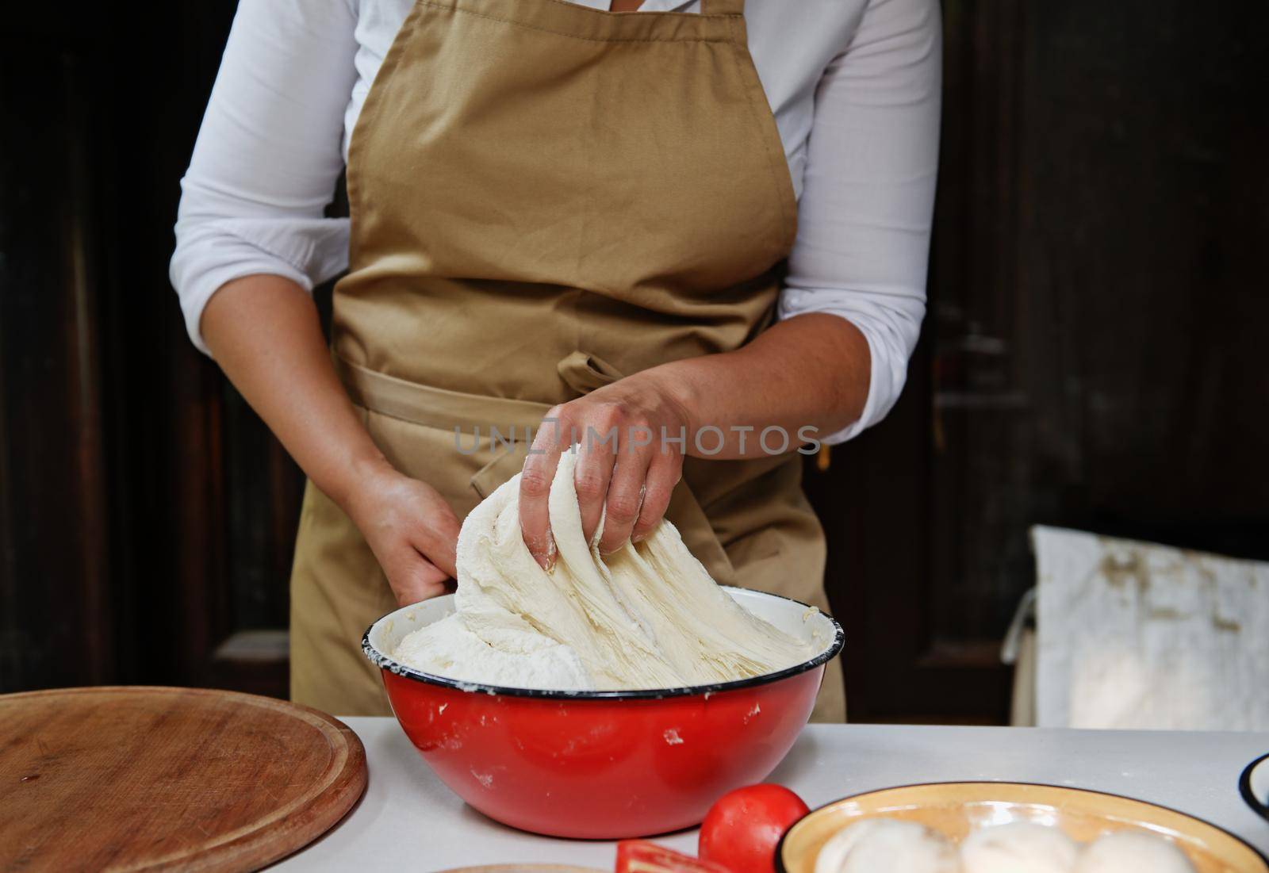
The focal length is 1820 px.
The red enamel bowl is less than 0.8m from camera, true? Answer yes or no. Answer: no
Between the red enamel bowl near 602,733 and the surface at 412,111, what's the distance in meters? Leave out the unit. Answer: 0.65
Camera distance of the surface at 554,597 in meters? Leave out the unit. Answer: 1.22
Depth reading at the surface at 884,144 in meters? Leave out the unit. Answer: 1.63
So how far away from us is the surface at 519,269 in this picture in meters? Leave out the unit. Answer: 1.54
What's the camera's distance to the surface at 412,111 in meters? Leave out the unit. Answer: 1.54
